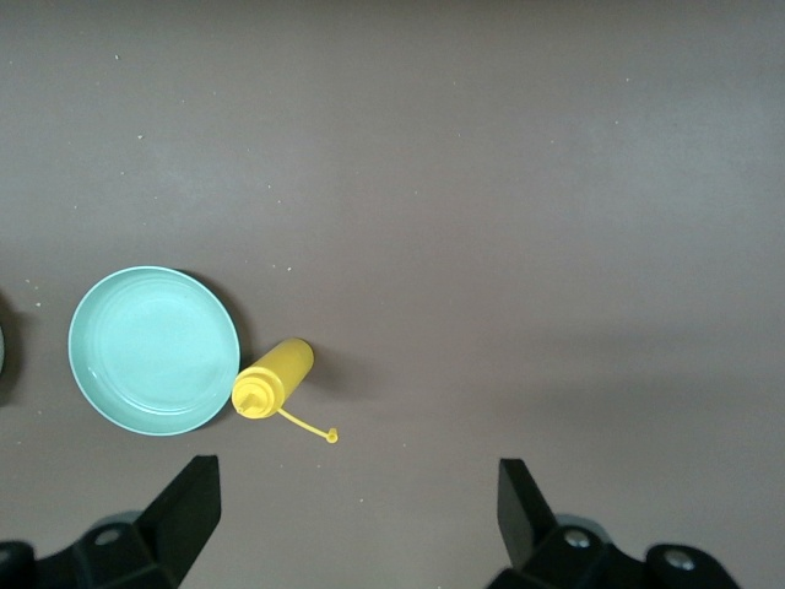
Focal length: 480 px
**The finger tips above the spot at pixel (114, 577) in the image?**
Yes.

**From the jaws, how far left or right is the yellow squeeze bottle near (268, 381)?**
Left by 9.8 cm.

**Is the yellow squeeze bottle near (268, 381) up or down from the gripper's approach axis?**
Down.

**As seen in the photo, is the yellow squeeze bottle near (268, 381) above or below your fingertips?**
Above.

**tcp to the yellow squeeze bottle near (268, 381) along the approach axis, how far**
24.7 cm.

